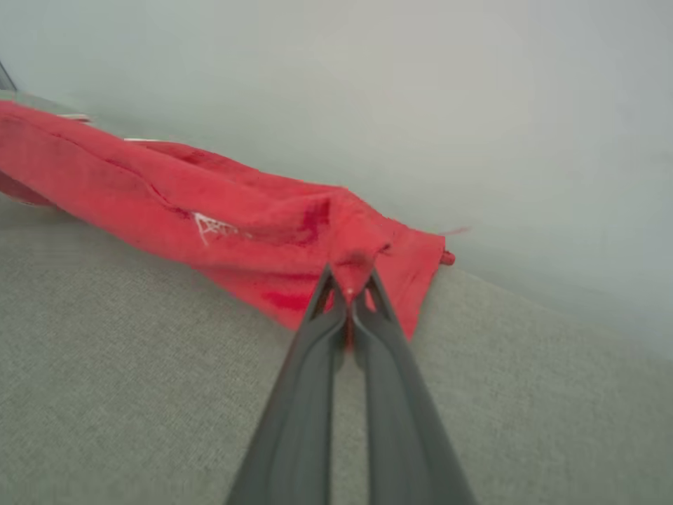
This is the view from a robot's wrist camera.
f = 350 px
Q: Give the 3D distance separating the spot at pixel column 537, row 111 and the pale wall at column 530, row 105. [centimeters] Round it.
A: 1 centimetre
Q: Estimate how far from the lens the pale wall at column 530, row 105 is. [centimeters] Round it.
A: 32 centimetres
Q: From the camera's point of view, is the spot at pixel column 505, row 214 or the spot at pixel column 184, row 315 farther away?
A: The spot at pixel column 505, row 214
